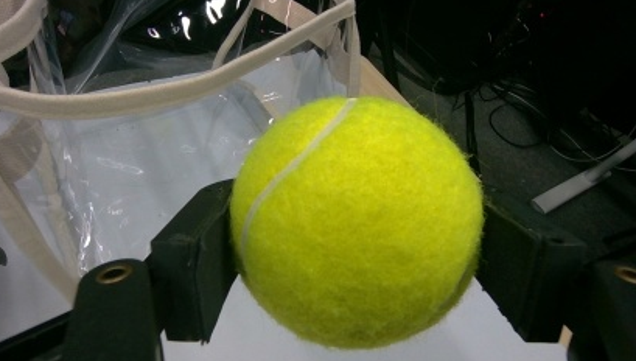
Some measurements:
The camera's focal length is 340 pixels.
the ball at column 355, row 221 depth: 2.7 in
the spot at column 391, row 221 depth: 2.7 in
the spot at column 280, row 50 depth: 6.9 in
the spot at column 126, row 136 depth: 14.7 in
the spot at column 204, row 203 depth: 3.3 in
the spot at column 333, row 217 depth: 2.7 in
